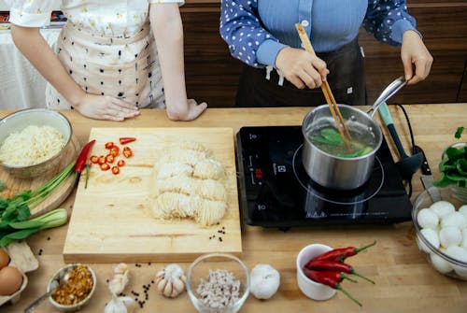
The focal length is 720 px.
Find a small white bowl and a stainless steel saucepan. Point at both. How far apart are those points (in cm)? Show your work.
Small white bowl: pixel (307, 282), depth: about 119.7 cm
Stainless steel saucepan: pixel (339, 164), depth: about 128.1 cm
Difference across the image: about 20.6 cm
Depth difference = 128.1 - 119.7 = 8.4 cm
Straight-line distance = sqrt(difference across the image^2 + depth difference^2) = sqrt(20.6^2 + 8.4^2) = 22.2 cm
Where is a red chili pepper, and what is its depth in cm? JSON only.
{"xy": [333, 267], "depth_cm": 117.8}
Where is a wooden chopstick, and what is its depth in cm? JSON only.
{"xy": [326, 90], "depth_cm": 134.2}
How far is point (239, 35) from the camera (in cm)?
148.5
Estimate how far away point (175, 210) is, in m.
1.295
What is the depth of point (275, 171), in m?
1.373
